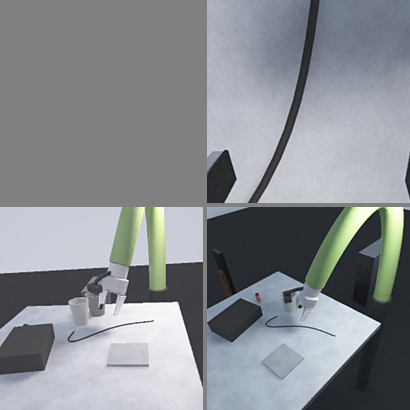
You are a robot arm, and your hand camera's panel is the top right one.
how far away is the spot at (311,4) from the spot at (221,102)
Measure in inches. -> 3
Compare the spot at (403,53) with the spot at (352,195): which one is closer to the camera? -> spot at (403,53)
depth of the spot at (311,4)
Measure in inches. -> 5
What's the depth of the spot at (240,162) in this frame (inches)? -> 6
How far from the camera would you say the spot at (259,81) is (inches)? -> 5
